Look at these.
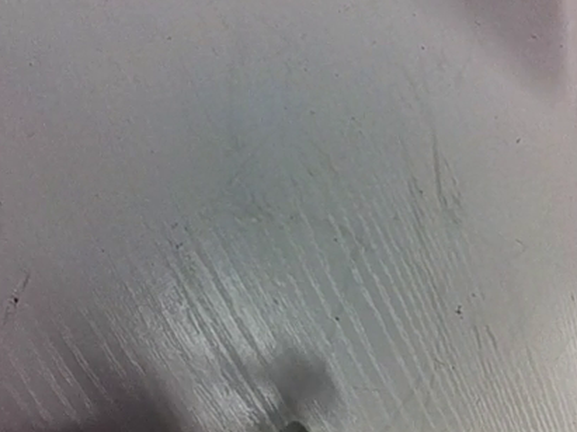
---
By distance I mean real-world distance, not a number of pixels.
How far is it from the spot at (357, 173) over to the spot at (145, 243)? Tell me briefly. Straight line: 2.3in.
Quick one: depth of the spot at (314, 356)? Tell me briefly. 4.6in from the camera.
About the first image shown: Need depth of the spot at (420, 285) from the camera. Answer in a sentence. I'd say 5.2in.
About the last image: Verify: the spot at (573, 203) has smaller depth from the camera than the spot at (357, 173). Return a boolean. False
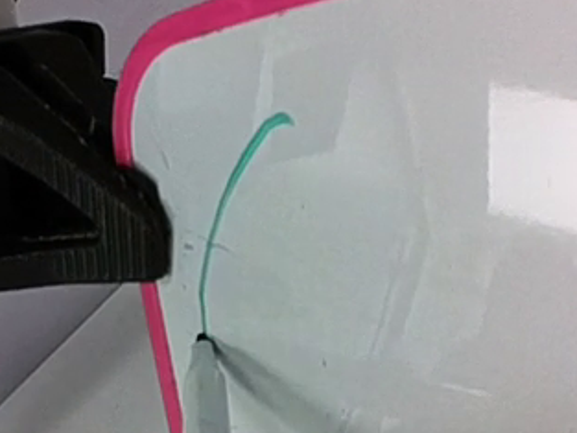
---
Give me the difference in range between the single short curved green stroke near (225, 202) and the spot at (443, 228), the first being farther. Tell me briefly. Looks like 1.0in.
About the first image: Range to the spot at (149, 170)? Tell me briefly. Around 4.0in.
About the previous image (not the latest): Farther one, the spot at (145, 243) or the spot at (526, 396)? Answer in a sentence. The spot at (526, 396) is farther.
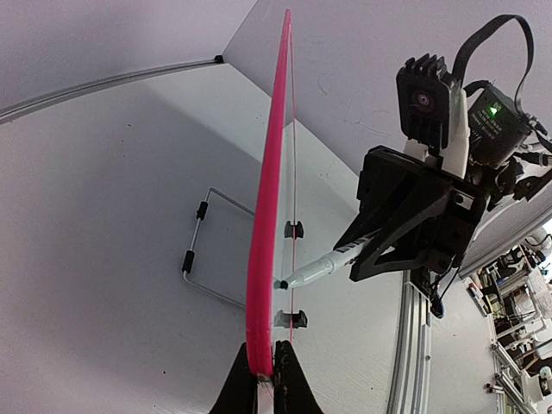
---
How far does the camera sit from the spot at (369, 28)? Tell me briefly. Roughly 25.3in from the viewpoint.
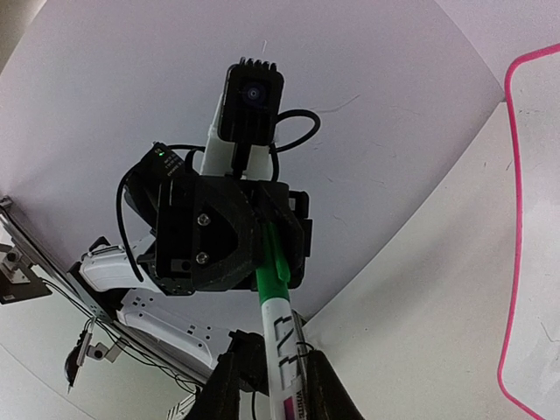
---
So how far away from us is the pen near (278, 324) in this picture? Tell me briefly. Roughly 3.7in from the viewpoint.
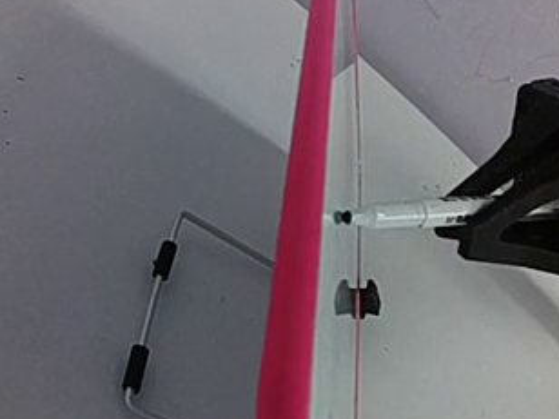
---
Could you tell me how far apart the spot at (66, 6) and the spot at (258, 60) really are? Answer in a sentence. It comes to 8.3in.
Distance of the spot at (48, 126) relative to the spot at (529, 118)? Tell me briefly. roughly 12.9in
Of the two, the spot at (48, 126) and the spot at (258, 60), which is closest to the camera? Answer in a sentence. The nearer one is the spot at (48, 126).
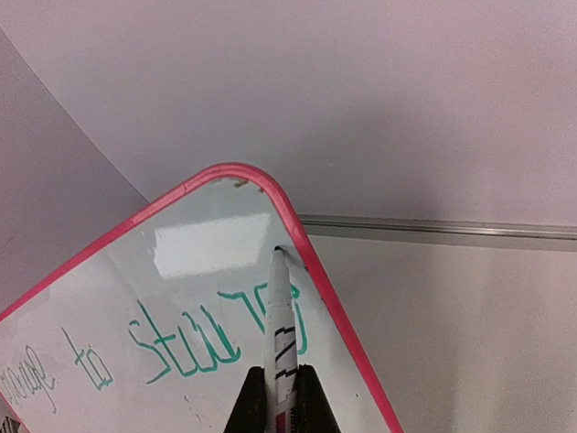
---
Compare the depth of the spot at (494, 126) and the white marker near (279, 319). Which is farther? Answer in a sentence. The spot at (494, 126) is the farther one.
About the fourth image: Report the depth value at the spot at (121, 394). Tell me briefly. Approximately 38.9in.
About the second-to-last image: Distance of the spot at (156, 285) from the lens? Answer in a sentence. The spot at (156, 285) sits about 15.2in away.
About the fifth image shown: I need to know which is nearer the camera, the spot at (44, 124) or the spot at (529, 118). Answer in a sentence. The spot at (529, 118) is nearer.
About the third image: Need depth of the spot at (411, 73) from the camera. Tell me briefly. Maybe 5.5in.
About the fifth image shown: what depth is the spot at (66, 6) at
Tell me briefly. 21.0in, roughly.
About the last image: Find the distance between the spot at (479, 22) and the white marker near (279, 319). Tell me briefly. Roughly 10.4in.
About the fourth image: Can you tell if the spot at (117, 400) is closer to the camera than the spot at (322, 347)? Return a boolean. False
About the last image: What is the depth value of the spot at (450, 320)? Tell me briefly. Roughly 11.2in from the viewpoint.
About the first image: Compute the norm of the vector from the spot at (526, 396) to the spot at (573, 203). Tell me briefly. About 3.2in, straight-line.
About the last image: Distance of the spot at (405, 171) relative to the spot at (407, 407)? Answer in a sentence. I'd say 10.3in.
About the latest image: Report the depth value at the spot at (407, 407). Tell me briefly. Somewhere near 9.7in.
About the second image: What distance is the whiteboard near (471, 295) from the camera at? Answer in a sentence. The depth is 3.5in.
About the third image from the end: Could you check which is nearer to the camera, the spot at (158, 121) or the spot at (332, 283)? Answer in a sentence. The spot at (158, 121) is closest.
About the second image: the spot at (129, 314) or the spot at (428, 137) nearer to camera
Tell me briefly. The spot at (428, 137).
